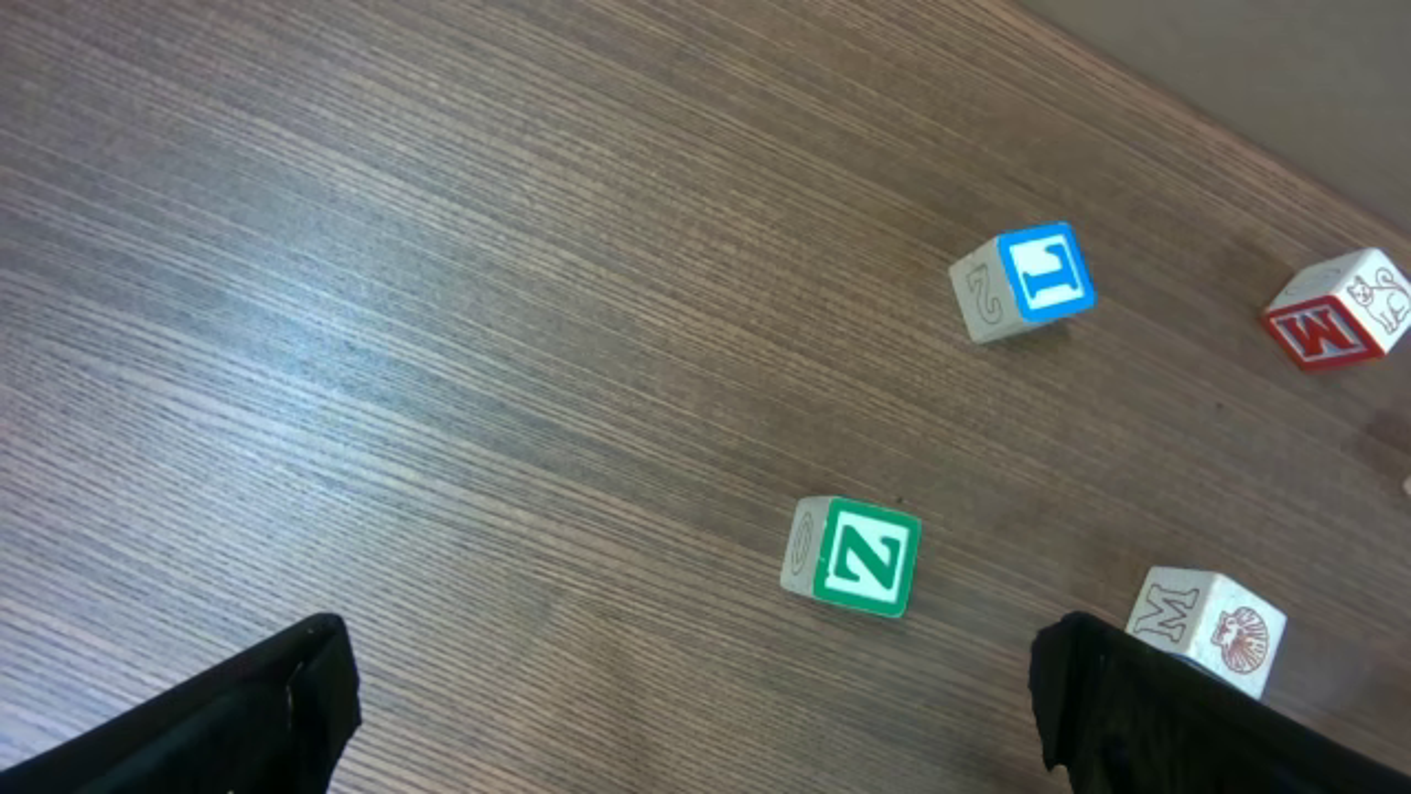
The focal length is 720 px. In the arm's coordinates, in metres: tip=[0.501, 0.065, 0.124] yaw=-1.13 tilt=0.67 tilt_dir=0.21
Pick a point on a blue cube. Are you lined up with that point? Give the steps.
Blue cube: pixel (1030, 281)
Going straight down, the gripper lands at: (625, 586)
Offset right in the picture ~ 0.129 m
Offset up in the picture ~ 0.100 m
Picture right, in the arm's axes = (cos(yaw), sin(yaw)) = (cos(-1.13), sin(-1.13)) = (0.427, -0.904)
Picture up, in the arm's axes = (-sin(yaw), cos(yaw)) = (0.904, 0.427)
Move = offset right * picture right + offset up * picture up = 0.129 * (0.427, -0.904) + 0.100 * (0.904, 0.427) = (0.145, -0.074) m
Goal = tip + move = (0.501, 0.065) + (0.145, -0.074) = (0.646, -0.009) m
Length of the move = sqrt(0.145**2 + (-0.074)**2) = 0.163 m
Lined up (within 0.02 m)? 0.163 >= 0.02, so no
